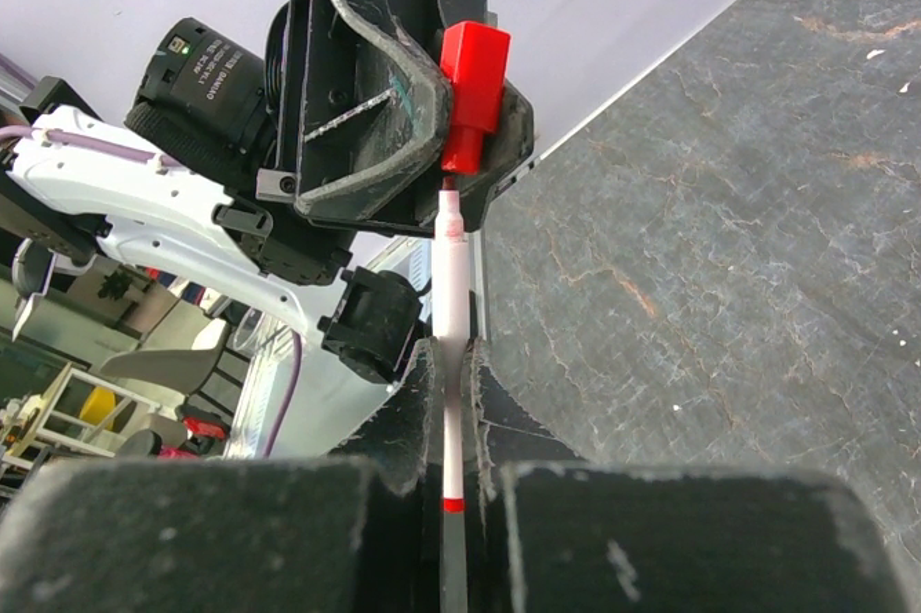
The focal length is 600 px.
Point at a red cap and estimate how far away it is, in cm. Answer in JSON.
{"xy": [476, 44], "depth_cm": 13.6}
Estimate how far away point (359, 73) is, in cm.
19.9
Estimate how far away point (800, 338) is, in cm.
35.5
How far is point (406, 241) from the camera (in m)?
0.836
